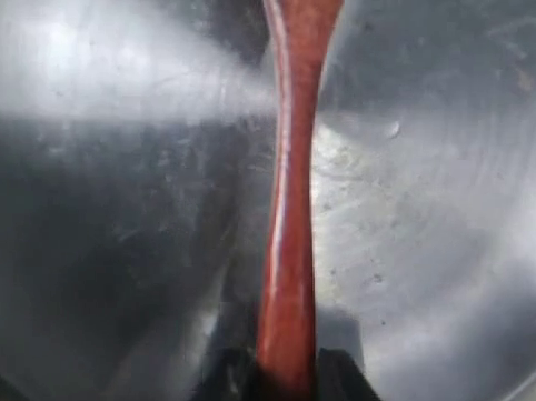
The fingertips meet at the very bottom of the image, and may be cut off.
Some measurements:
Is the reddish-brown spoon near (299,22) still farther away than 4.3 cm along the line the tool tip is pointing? No.
